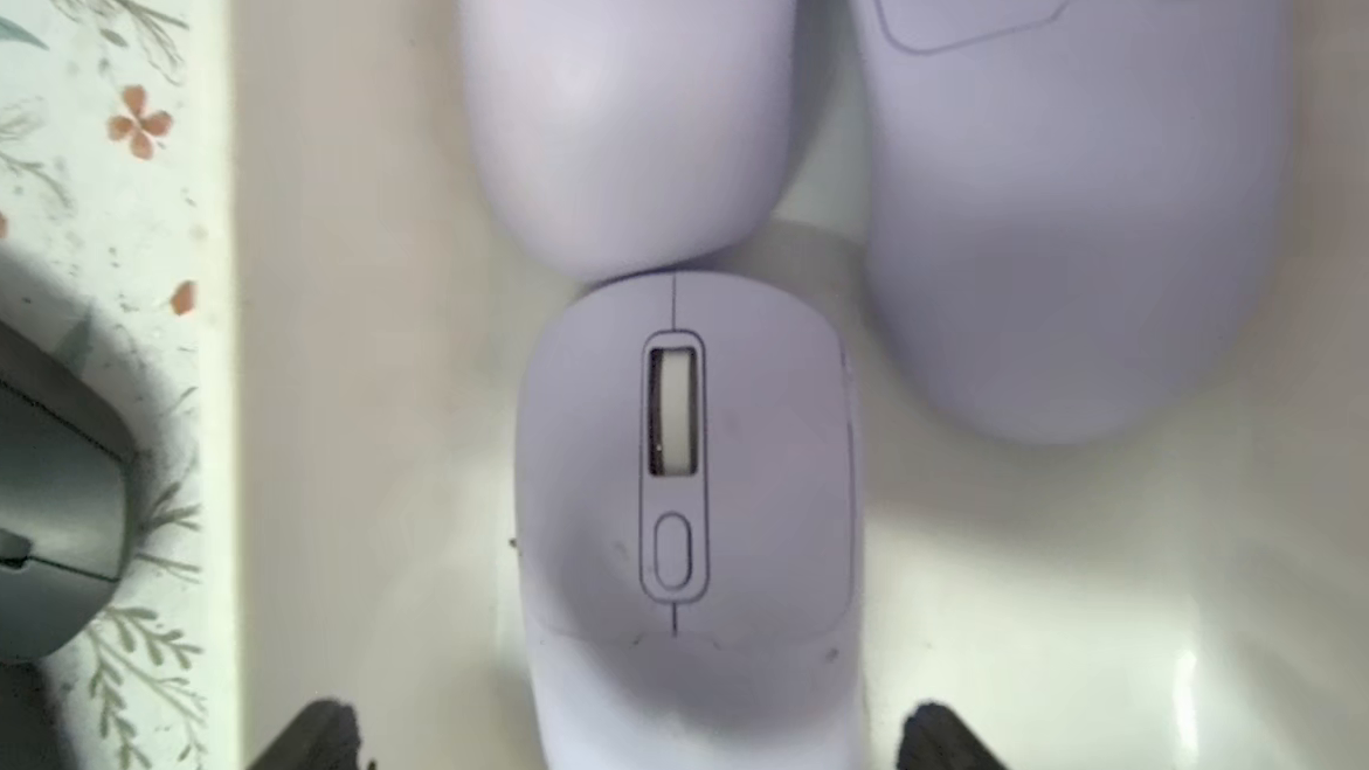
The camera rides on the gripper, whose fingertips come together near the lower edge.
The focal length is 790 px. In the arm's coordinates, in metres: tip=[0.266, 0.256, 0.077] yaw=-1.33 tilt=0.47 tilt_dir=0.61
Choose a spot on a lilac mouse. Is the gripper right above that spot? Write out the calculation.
Lilac mouse: pixel (689, 485)
Spot straight below the gripper: (658, 673)
Offset right in the picture ~ 0.004 m
Offset up in the picture ~ 0.027 m
Picture right, in the arm's axes = (cos(yaw), sin(yaw)) = (cos(-1.33), sin(-1.33)) = (0.238, -0.971)
Picture up, in the arm's axes = (-sin(yaw), cos(yaw)) = (0.971, 0.238)
Move = offset right * picture right + offset up * picture up = 0.004 * (0.238, -0.971) + 0.027 * (0.971, 0.238) = (0.027, 0.003) m
Goal = tip + move = (0.266, 0.256) + (0.027, 0.003) = (0.293, 0.259) m
Distance to move = sqrt(0.027**2 + 0.003**2) = 0.027 m
Lined up (within 0.02 m)? 0.027 >= 0.02, so no
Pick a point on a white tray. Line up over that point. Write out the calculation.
White tray: pixel (1273, 656)
Spot straight below the gripper: (658, 673)
Offset right in the picture ~ 0.105 m
Offset up in the picture ~ -0.007 m, after correcting for the viewing angle (in raw pixels, the point is above the landing spot)
Picture right, in the arm's axes = (cos(yaw), sin(yaw)) = (cos(-1.33), sin(-1.33)) = (0.238, -0.971)
Picture up, in the arm's axes = (-sin(yaw), cos(yaw)) = (0.971, 0.238)
Move = offset right * picture right + offset up * picture up = 0.105 * (0.238, -0.971) + (-0.007) * (0.971, 0.238) = (0.018, -0.104) m
Goal = tip + move = (0.266, 0.256) + (0.018, -0.104) = (0.284, 0.152) m
Distance to move = sqrt(0.018**2 + (-0.104)**2) = 0.106 m
Already lined up (within 0.02 m)? 0.106 >= 0.02, so no
